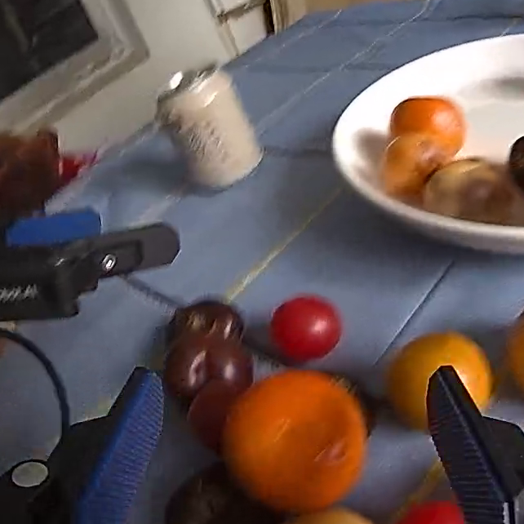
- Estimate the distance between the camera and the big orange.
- approximately 13.9 centimeters
